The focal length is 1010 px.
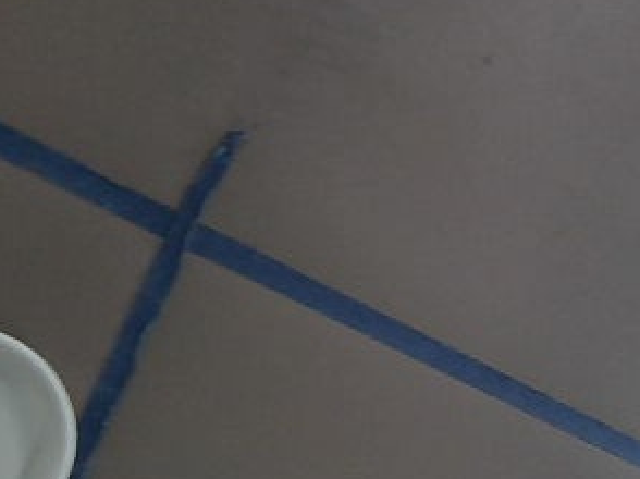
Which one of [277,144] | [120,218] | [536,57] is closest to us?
[120,218]

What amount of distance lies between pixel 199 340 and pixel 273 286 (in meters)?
0.032

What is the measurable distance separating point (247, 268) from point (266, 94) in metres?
0.060

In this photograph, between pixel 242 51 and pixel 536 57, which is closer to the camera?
pixel 242 51

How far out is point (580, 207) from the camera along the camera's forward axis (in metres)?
0.404

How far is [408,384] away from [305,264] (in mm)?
59

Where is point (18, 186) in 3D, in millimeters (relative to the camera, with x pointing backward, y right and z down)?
(-324, -92, -16)

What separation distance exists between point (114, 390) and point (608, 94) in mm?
229

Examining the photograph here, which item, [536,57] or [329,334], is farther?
[536,57]

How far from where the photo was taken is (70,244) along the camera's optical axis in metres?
0.329

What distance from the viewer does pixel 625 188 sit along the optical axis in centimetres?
41.4

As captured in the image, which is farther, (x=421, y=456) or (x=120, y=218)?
(x=421, y=456)

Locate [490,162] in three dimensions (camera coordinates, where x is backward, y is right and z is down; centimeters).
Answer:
(-39.0, 6.6, -3.0)

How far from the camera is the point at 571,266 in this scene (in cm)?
40.0

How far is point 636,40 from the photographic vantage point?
16.59 inches

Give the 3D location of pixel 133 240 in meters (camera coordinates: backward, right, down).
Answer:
(-0.336, -0.060, 0.001)

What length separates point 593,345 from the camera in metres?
0.402

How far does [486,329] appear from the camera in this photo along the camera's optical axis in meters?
0.383

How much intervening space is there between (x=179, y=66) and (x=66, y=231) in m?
0.066

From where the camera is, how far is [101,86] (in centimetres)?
33.7

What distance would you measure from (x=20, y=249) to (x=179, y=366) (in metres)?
0.061

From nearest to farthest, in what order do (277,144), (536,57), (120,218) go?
(120,218)
(277,144)
(536,57)

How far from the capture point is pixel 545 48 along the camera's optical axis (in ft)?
1.324
